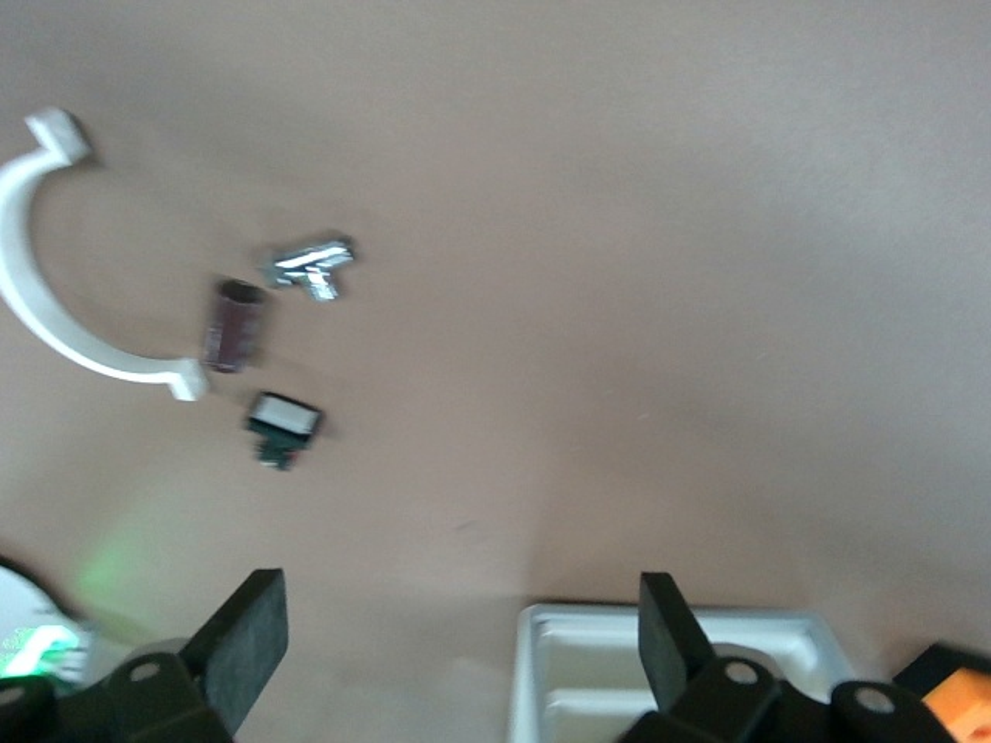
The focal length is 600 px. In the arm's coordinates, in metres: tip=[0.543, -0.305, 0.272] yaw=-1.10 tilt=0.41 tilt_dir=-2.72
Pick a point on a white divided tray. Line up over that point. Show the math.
White divided tray: at (579, 681)
Going straight down, the gripper lands at: (490, 272)
Offset right in the picture ≈ 0.072 m
Offset up in the picture ≈ -0.378 m
Picture right, in the arm's axes = (cos(yaw), sin(yaw)) = (cos(-1.10), sin(-1.10)) = (0.454, -0.891)
Picture up, in the arm's axes = (-sin(yaw), cos(yaw)) = (0.891, 0.454)
Move = offset right × picture right + offset up × picture up = 0.072 × (0.454, -0.891) + (-0.378) × (0.891, 0.454) = (-0.304, -0.236) m
Goal = tip + move = (0.543, -0.305) + (-0.304, -0.236) = (0.239, -0.541) m
Length of the move = √((-0.304)² + (-0.236)²) = 0.385 m
Already lined up (within 0.02 m)? 0.385 ≥ 0.02, so no
